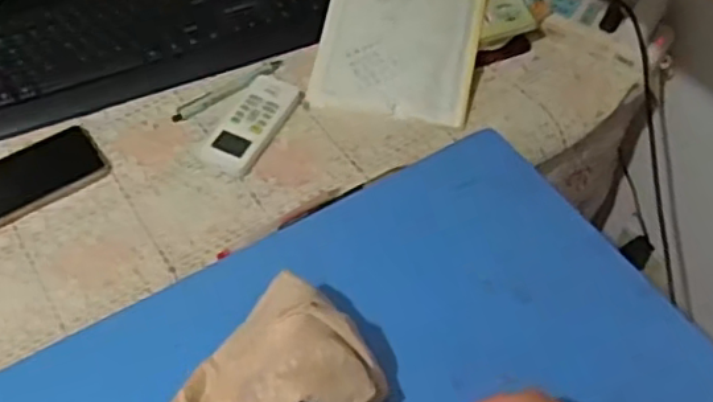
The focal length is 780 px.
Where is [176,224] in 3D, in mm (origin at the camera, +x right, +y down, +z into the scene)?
(-180, 23, 775)

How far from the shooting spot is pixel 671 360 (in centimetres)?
65.3

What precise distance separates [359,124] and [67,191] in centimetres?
30.9

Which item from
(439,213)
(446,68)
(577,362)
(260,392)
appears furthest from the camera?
(446,68)

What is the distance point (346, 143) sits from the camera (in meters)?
0.827

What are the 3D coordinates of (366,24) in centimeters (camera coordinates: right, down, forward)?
(1.1, -20.4, 89.2)

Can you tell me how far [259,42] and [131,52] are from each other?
5.78 inches

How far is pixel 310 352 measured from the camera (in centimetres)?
55.9

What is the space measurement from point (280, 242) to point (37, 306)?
0.229 m

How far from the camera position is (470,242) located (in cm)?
73.9

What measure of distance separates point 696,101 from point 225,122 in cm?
55.2

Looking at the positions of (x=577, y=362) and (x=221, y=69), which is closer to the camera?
(x=577, y=362)

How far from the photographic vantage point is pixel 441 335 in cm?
72.5

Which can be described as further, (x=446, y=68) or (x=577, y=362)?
(x=446, y=68)

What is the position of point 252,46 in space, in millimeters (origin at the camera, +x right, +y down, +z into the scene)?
(-122, -180, 904)

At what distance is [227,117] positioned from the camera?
831mm

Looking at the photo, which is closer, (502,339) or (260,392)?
(260,392)

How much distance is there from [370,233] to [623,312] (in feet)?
0.789

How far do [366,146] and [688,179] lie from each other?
44.6cm

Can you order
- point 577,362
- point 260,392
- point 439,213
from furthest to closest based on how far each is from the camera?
1. point 439,213
2. point 577,362
3. point 260,392

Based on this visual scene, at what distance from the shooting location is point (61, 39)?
881 mm

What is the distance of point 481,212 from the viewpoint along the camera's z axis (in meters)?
0.746

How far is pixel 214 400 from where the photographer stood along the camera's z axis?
2.018 feet
